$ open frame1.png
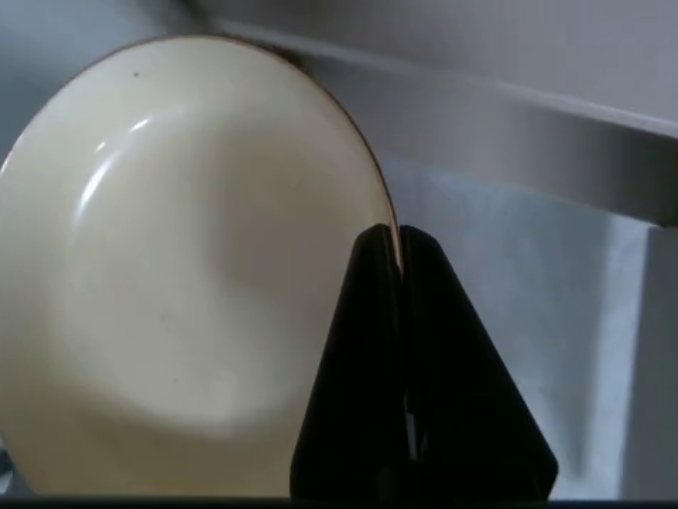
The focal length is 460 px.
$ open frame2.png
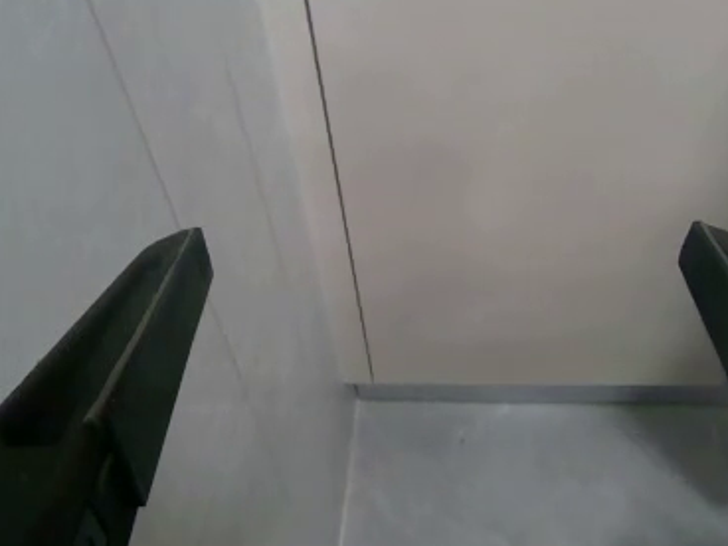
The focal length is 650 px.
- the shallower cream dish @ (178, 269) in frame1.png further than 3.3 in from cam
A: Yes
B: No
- A
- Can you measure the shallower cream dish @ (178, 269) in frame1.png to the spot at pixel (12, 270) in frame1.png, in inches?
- 2 in
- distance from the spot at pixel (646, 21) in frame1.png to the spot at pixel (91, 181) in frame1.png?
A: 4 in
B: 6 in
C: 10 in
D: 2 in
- C
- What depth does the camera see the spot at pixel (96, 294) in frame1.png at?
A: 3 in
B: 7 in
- B
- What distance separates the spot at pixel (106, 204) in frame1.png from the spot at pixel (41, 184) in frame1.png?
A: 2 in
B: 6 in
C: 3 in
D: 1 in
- D
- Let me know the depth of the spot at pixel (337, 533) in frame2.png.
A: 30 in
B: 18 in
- A
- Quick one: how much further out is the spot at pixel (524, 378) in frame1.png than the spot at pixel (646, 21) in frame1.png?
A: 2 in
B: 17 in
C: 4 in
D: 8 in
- B
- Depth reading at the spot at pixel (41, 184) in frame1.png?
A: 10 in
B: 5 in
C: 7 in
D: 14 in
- C
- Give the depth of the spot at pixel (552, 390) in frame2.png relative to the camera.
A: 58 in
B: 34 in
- B
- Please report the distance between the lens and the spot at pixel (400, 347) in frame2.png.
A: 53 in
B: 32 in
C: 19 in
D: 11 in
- B
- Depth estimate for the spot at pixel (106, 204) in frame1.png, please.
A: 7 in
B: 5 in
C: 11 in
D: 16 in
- A
